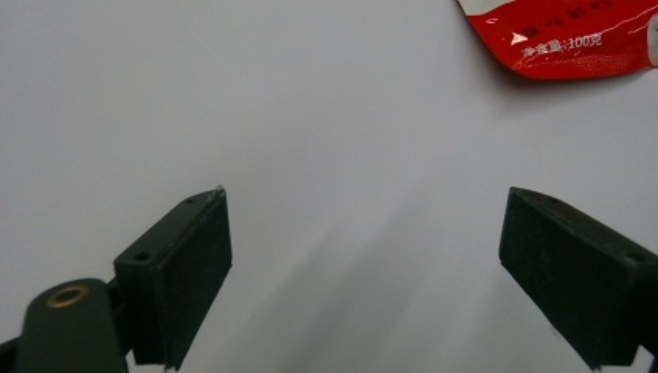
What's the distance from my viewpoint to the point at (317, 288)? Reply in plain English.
The range from the camera to the point at (317, 288) is 13.5 centimeters.
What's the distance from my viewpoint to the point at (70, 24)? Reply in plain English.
The range from the camera to the point at (70, 24) is 24.8 centimeters.
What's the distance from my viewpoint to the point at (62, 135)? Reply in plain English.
The range from the camera to the point at (62, 135) is 19.1 centimeters.
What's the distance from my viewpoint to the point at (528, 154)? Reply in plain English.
The range from the camera to the point at (528, 154) is 15.6 centimeters.
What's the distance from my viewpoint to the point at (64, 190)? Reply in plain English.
The range from the camera to the point at (64, 190) is 17.1 centimeters.
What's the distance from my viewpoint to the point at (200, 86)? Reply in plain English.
The range from the camera to the point at (200, 86) is 20.1 centimeters.
